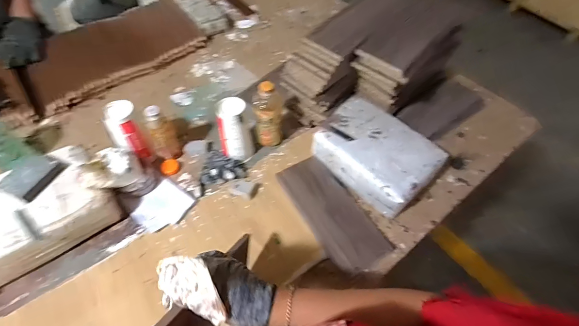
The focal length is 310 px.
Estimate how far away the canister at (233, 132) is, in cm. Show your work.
Opposite edges: (232, 96), (243, 161)
Real size ~ 16.3 cm
Apparent size = sqrt((243 - 232)**2 + (161 - 96)**2) = 66 px
Distance from the camera = focal length * real size / apparent size = 310 * 16.3 / 66 = 76.6 cm
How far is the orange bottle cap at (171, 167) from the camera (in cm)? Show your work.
Opposite edges: (160, 167), (180, 167)
Real size ~ 5.3 cm
Apparent size = 180 - 160 = 20 px
Distance from the camera = focal length * real size / apparent size = 310 * 5.3 / 20 = 82.2 cm
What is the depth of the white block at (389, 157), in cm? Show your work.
Opposite edges: (331, 115), (421, 190)
Real size ~ 29.1 cm
Apparent size = sqrt((421 - 331)**2 + (190 - 115)**2) = 117 px
Distance from the camera = focal length * real size / apparent size = 310 * 29.1 / 117 = 77.1 cm
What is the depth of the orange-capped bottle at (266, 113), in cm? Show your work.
Opposite edges: (267, 80), (267, 146)
Real size ~ 16.8 cm
Apparent size = 146 - 80 = 66 px
Distance from the camera = focal length * real size / apparent size = 310 * 16.8 / 66 = 78.9 cm
